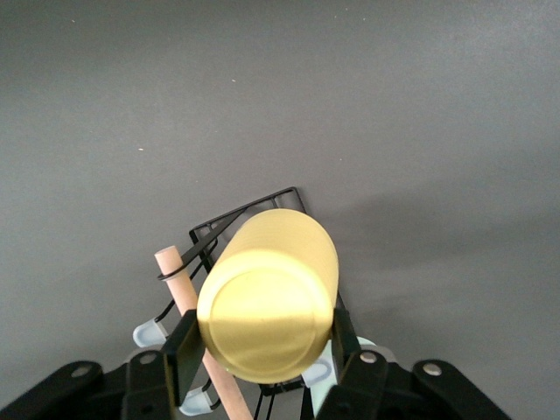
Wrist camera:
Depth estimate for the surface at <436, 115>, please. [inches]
13.1 in
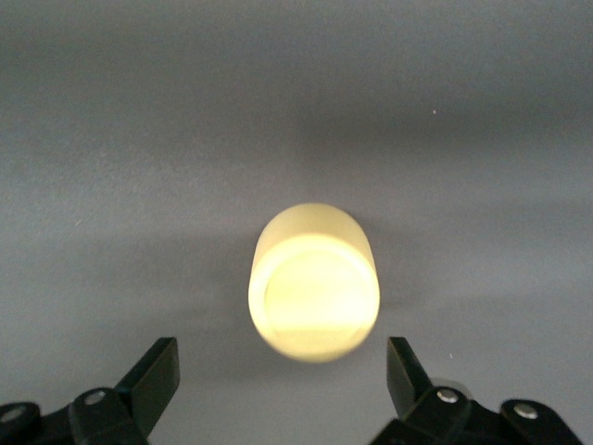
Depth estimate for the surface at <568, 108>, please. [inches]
9.1 in
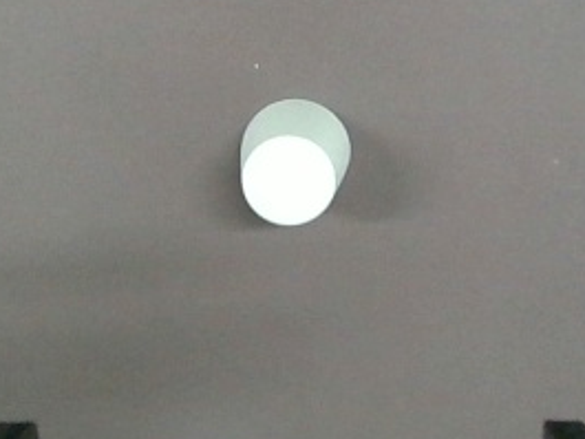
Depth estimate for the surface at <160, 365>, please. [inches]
25.7 in
